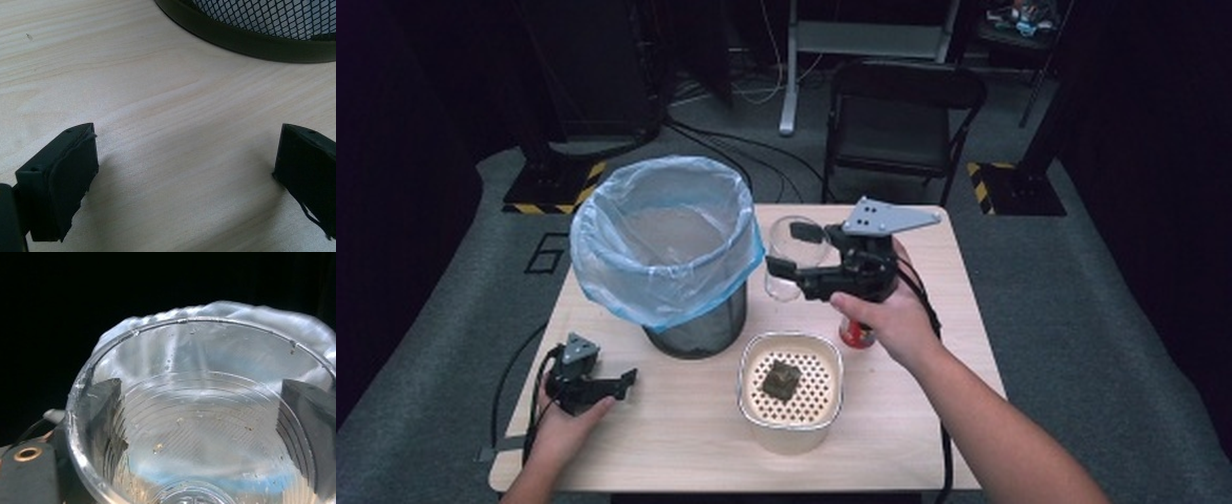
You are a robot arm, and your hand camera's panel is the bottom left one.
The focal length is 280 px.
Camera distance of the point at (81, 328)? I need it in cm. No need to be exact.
Roughly 124 cm

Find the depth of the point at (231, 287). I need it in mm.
Roughly 1481 mm

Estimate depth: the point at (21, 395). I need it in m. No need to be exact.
Roughly 1.26 m

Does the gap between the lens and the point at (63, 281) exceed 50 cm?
Yep

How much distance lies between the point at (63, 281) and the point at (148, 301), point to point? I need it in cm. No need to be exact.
Roughly 38 cm

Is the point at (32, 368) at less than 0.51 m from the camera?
Nope

